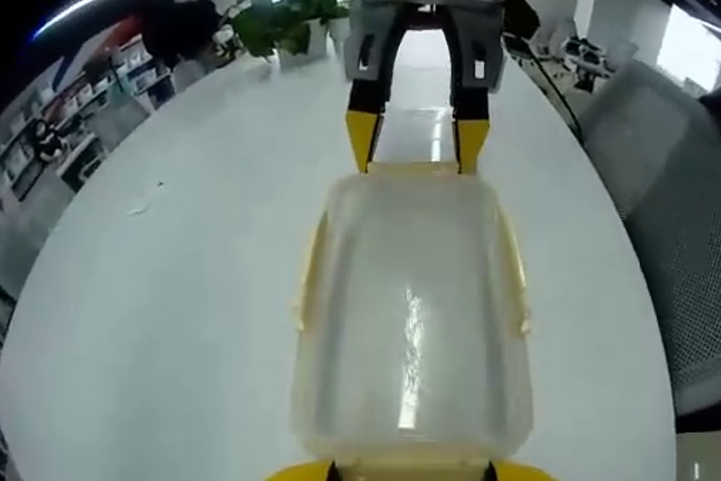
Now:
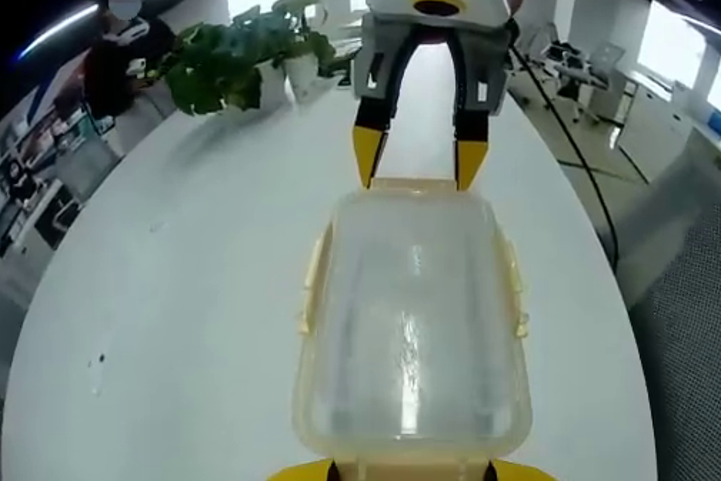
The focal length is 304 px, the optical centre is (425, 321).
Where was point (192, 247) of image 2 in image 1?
[256, 118]
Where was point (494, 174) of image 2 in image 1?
hidden
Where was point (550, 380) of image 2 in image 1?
[522, 166]
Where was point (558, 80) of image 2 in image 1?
[576, 74]
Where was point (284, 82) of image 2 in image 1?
[326, 38]
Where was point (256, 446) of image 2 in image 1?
[294, 186]
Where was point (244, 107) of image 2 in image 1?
[295, 52]
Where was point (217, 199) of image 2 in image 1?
[277, 97]
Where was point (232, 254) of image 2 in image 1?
[291, 115]
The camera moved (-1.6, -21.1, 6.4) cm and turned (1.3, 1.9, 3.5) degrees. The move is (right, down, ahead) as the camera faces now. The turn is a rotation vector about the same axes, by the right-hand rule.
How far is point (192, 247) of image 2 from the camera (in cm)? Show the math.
In image 1: (256, 118)
Lens distortion: too large to triangulate
Estimated depth ≈ 28.4 cm
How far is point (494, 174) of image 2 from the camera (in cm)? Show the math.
In image 1: hidden, so can't triangulate
Estimated depth ≈ 35.4 cm
